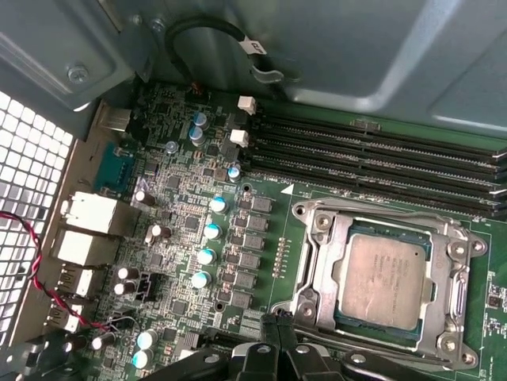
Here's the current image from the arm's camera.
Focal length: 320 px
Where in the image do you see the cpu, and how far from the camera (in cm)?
(385, 279), 16 centimeters

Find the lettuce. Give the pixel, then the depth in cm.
not visible

